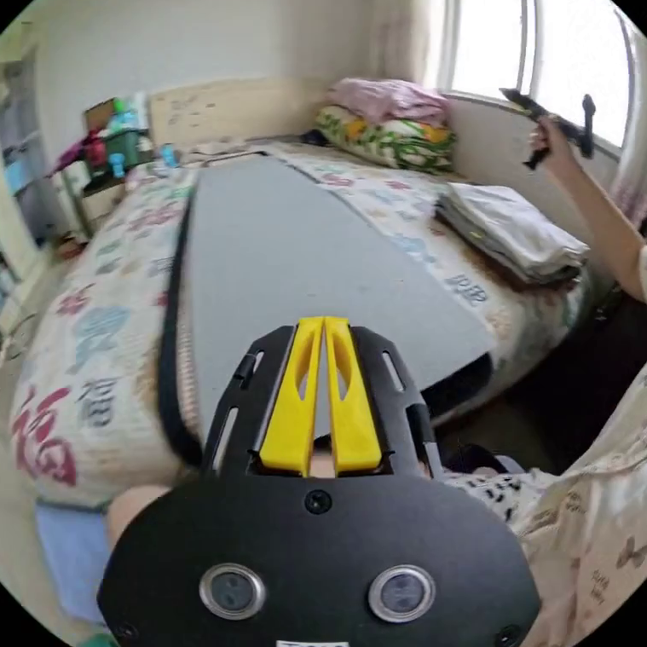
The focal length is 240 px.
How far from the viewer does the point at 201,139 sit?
190.6cm

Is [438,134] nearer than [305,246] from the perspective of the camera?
No

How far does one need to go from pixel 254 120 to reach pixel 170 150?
101.4 cm

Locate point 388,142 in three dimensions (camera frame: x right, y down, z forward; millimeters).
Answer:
(455, -1255, 1352)

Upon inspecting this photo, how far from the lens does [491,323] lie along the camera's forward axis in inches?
19.63

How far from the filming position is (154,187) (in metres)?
1.213

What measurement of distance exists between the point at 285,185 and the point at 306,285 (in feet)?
2.448

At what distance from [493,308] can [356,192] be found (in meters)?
0.787

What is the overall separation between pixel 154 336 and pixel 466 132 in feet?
7.616

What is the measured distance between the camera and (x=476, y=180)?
147.8cm

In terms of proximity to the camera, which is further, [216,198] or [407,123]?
[407,123]

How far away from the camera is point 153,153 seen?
5.800 feet

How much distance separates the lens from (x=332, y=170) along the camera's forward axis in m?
1.276

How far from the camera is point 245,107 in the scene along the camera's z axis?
1844 mm

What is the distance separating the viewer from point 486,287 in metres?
0.577

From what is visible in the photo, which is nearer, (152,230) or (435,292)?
(435,292)

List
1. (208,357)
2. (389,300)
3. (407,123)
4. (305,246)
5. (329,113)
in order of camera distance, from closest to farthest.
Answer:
(208,357), (389,300), (305,246), (407,123), (329,113)

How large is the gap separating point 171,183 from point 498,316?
1823 mm

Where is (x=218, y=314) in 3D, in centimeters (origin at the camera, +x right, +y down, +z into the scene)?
(-20.2, -1.5, 43.6)

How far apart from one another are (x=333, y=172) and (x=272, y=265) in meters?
1.017

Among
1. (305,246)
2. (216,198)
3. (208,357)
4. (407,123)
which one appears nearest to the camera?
(208,357)

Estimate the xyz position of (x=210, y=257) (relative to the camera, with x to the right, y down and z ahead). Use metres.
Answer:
(-0.303, -0.177, 0.589)

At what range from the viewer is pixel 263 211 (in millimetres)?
785
